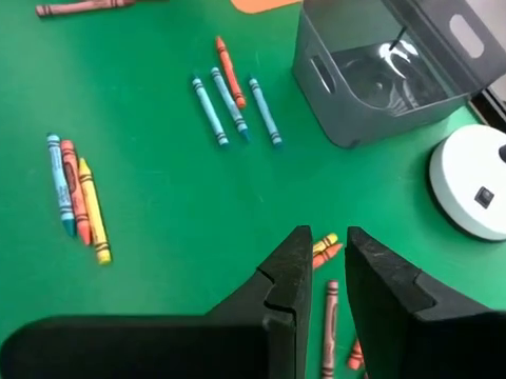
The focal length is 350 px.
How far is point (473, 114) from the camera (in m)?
0.422
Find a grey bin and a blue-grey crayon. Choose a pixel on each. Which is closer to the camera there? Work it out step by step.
Grey bin: pixel (390, 70), depth: about 41.8 cm
Blue-grey crayon: pixel (197, 85), depth: about 33.8 cm
Compare the depths: 33.8 < 41.8
Closer to the camera: blue-grey crayon
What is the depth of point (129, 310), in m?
0.253
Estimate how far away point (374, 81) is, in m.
0.404
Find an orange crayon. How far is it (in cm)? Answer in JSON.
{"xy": [69, 157], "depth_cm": 28.0}
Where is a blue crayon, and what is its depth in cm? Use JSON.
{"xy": [53, 138], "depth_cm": 28.3}
